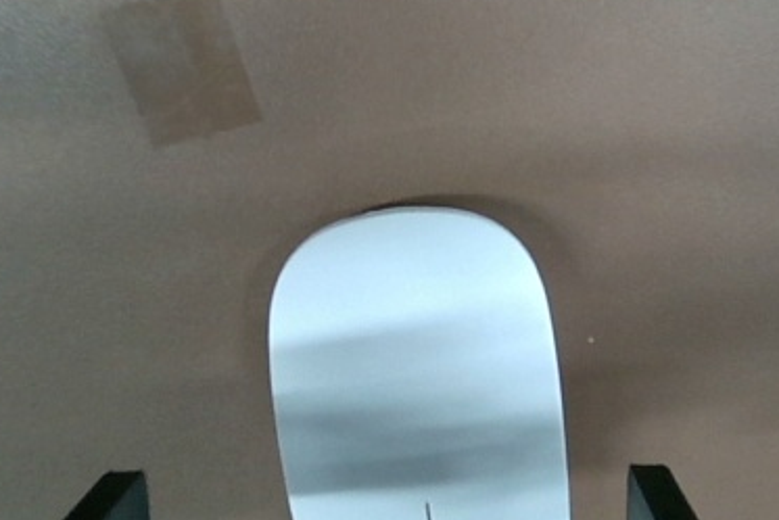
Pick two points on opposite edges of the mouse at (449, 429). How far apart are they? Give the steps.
Actual size: about 5.9 cm
Opposite edges: (279, 446), (562, 418)
Apparent size = sqrt((562 - 279)^2 + (446 - 418)^2) = 284 px
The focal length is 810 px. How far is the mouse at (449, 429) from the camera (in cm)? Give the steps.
Depth = focal length * actual size / apparent size = 810 * 5.9 / 284 = 16.8 cm
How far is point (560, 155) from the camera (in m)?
0.166
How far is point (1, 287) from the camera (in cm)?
17.3
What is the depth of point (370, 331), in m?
0.162
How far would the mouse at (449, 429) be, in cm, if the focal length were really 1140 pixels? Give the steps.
Depth = focal length * actual size / apparent size = 1140 * 5.9 / 284 = 23.7 cm
